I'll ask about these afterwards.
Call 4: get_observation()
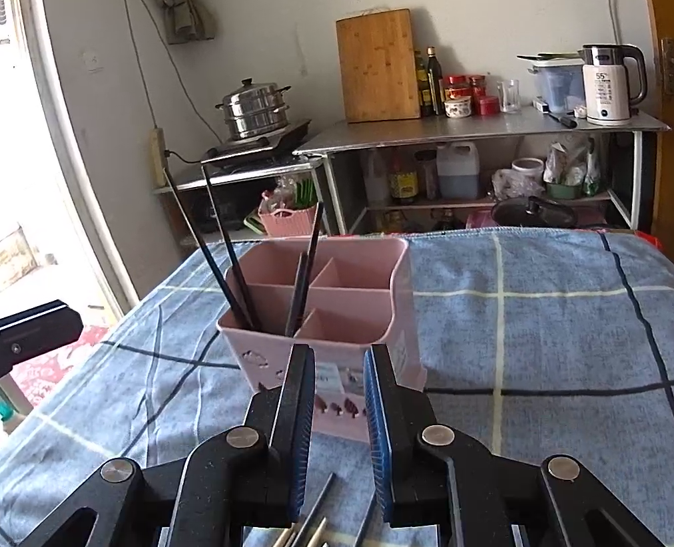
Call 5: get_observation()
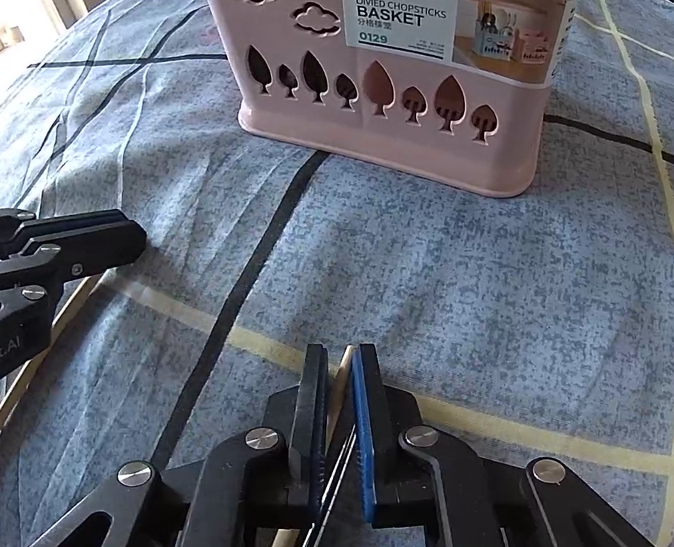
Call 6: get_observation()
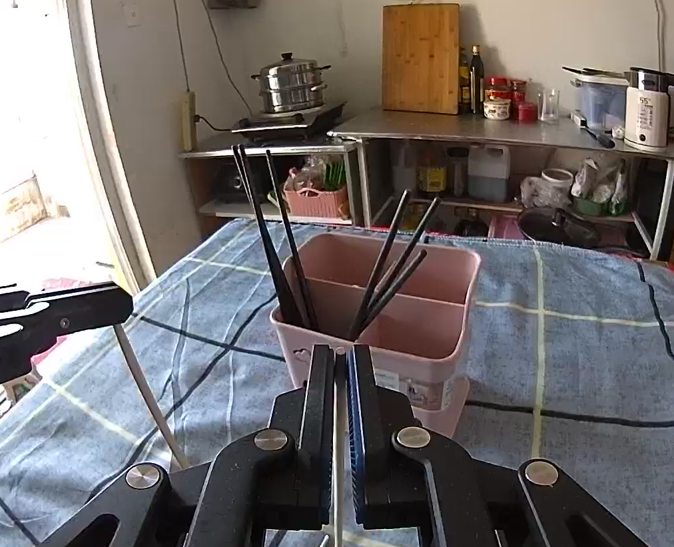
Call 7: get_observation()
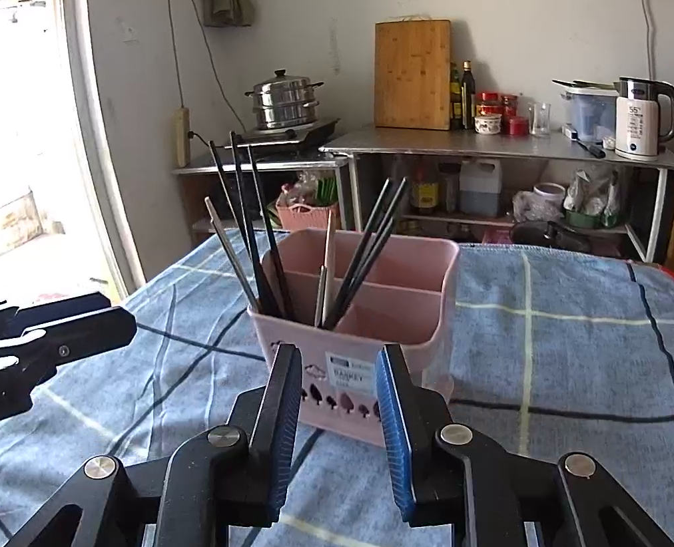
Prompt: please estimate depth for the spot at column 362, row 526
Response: I'd estimate 241 mm.

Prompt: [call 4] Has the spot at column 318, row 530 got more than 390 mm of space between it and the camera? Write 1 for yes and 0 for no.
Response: 0

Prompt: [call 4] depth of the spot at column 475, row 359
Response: It's 365 mm away.

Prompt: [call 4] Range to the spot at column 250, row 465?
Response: Roughly 73 mm from the viewpoint.

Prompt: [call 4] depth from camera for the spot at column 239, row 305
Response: About 342 mm from the camera.

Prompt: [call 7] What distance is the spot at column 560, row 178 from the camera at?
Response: Close to 1401 mm.

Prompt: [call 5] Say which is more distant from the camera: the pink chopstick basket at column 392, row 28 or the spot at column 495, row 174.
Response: The spot at column 495, row 174 is more distant.

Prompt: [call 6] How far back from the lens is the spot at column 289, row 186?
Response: It's 1430 mm away.

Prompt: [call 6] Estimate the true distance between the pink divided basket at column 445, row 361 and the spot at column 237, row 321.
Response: I get 296 mm.

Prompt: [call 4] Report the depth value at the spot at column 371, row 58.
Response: Roughly 1407 mm from the viewpoint.

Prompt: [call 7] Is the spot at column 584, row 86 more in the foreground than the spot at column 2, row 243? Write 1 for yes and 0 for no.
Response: 1

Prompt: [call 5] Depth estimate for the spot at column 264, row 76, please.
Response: Its depth is about 163 mm.

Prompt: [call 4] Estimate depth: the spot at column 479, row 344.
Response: Its depth is about 377 mm.

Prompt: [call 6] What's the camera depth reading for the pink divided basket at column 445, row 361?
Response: It's roughly 252 mm from the lens.

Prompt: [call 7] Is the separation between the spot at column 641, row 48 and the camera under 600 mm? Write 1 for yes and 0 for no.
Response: 0

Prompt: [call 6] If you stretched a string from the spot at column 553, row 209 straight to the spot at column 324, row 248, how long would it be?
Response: Just about 1203 mm.

